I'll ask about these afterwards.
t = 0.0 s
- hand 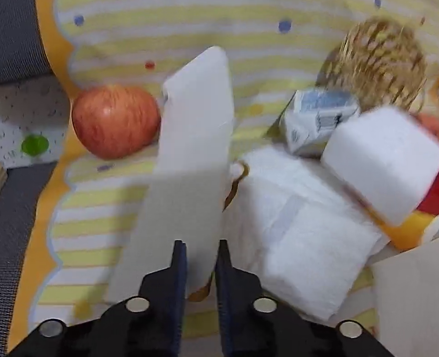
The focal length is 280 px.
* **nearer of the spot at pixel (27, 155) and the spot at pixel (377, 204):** The spot at pixel (377, 204).
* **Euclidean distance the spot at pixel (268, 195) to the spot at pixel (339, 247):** 5.7 centimeters.
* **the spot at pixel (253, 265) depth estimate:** 15.1 centimeters.
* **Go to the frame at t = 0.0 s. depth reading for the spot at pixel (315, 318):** 12.6 centimeters.
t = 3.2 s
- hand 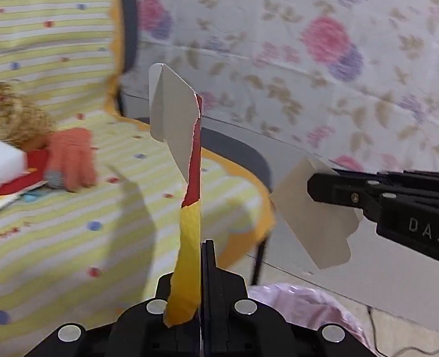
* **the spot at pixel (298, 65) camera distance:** 59.7 centimeters.
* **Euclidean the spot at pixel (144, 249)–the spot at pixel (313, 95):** 52.5 centimeters.
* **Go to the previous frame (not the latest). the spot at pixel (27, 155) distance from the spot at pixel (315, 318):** 48.4 centimeters.
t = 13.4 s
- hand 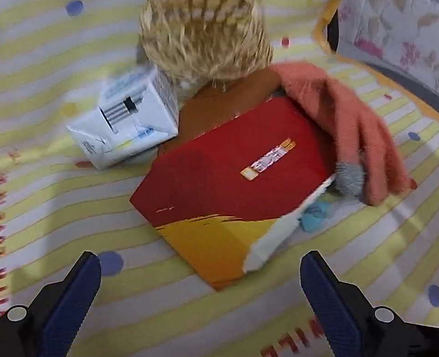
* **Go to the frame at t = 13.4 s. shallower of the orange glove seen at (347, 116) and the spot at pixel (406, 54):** The orange glove seen at (347, 116).
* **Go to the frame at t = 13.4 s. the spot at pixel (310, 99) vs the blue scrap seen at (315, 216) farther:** The spot at pixel (310, 99).
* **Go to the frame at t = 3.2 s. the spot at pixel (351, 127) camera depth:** 59.7 centimeters.
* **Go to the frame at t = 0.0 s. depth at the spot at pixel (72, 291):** 14.1 centimeters.
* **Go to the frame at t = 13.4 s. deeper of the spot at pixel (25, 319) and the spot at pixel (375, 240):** The spot at pixel (375, 240).
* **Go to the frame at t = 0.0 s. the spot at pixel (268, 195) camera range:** 17.7 centimeters.
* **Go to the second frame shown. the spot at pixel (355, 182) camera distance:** 14.8 centimeters.
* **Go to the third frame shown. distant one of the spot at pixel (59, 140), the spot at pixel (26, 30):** The spot at pixel (59, 140).
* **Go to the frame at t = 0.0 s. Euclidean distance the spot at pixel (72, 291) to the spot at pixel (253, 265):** 10.7 centimeters.
